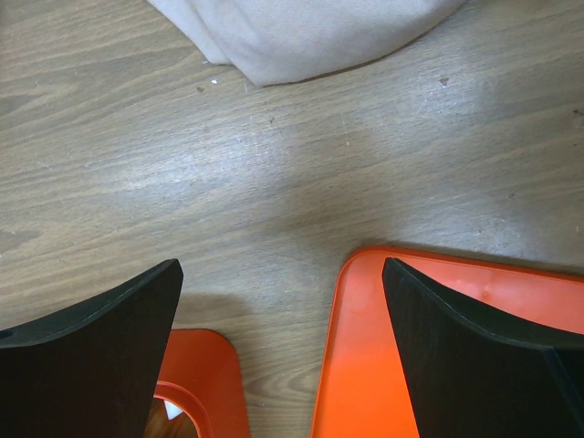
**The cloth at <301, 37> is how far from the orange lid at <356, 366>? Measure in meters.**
I get 0.183 meters.

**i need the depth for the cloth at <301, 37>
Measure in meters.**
Its depth is about 0.158 meters.

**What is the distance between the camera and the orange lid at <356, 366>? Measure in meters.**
0.218 meters from the camera.

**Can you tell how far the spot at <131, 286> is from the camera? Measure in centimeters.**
Roughly 10.9 centimeters.

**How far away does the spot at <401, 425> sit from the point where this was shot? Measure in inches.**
8.7 inches, roughly.

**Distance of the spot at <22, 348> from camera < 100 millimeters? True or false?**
true

